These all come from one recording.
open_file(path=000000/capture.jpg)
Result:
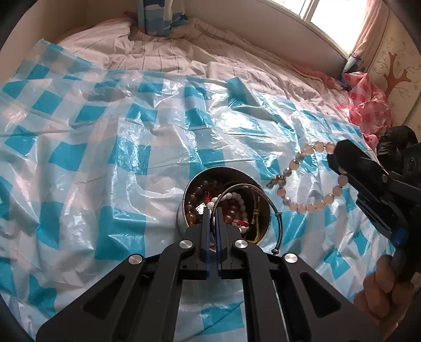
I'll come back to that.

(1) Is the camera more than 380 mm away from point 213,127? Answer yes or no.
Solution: no
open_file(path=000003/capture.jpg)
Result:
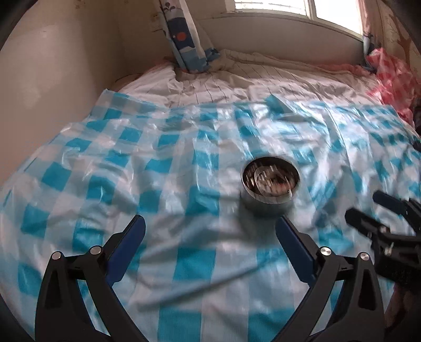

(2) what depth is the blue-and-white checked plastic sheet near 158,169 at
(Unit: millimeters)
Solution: Roughly 337 mm from the viewpoint.
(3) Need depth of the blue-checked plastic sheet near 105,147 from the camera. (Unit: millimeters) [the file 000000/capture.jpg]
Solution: Close to 188 mm.
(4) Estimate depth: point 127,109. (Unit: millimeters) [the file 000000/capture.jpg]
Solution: 259 mm, roughly.
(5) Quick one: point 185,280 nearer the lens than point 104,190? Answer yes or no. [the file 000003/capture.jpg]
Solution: yes
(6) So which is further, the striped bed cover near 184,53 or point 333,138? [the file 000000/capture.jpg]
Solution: The more distant is the striped bed cover near 184,53.
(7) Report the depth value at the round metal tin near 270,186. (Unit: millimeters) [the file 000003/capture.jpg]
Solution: That's 238 mm.
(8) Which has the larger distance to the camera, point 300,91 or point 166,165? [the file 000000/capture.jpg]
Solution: Point 300,91 is deeper.
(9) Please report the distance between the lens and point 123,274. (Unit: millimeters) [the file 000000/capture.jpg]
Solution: Estimated at 53 mm.
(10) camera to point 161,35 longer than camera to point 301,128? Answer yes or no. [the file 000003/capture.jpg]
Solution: yes
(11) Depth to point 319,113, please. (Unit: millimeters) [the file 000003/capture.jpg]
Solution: Estimated at 424 mm.
